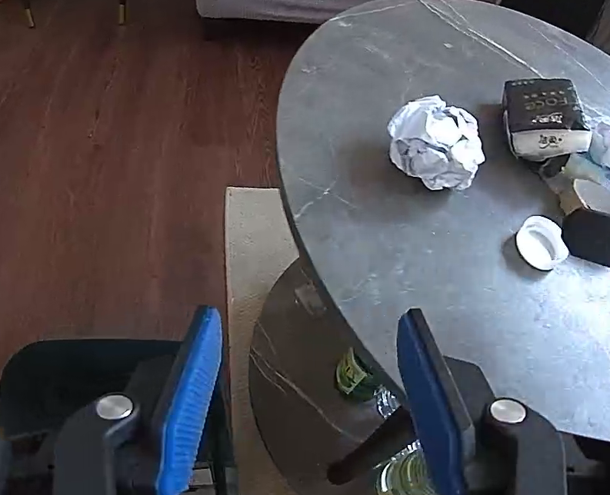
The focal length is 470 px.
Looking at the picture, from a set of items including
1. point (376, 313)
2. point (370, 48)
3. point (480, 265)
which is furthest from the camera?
point (370, 48)

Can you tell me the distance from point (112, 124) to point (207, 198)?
0.980 ft

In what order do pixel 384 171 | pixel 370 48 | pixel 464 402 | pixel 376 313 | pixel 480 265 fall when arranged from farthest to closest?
1. pixel 370 48
2. pixel 384 171
3. pixel 480 265
4. pixel 376 313
5. pixel 464 402

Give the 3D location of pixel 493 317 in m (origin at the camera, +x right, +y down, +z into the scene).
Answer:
(0.092, 0.036, 0.217)

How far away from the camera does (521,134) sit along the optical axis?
0.868 ft

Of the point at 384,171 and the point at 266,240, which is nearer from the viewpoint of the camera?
the point at 384,171

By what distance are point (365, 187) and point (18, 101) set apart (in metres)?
1.044

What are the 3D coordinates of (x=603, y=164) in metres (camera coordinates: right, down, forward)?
(0.196, -0.050, 0.263)

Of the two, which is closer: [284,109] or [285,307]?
[284,109]

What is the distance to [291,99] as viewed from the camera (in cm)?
28.2

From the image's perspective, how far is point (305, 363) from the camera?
591 mm

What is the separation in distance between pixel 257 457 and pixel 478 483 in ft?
2.056

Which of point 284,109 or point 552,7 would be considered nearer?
point 284,109

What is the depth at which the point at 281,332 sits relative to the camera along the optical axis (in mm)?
611

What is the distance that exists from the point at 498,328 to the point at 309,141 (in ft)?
0.474

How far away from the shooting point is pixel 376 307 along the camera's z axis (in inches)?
8.33

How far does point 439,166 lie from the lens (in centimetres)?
23.8

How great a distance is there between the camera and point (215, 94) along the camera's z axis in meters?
1.048

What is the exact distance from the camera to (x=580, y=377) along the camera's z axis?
204 mm

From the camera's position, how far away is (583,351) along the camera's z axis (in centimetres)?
21.3

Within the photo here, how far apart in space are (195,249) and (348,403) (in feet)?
1.298

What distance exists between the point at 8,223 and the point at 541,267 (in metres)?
0.872

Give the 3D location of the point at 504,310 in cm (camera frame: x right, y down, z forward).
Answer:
(9.9, 3.3, 22.0)
